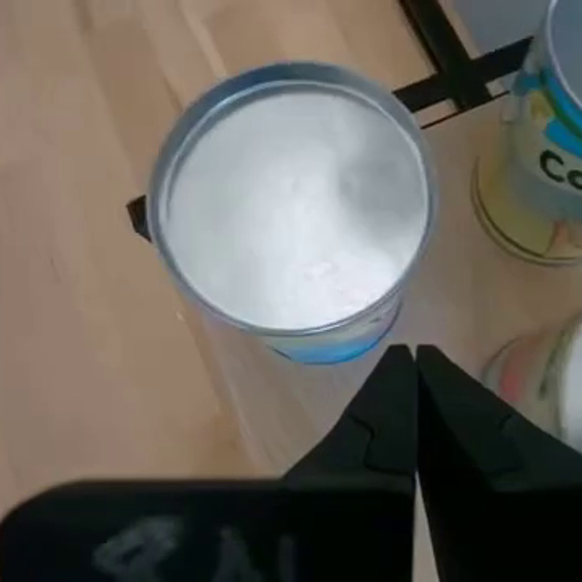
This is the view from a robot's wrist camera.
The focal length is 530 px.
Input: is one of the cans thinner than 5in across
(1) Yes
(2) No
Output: 1
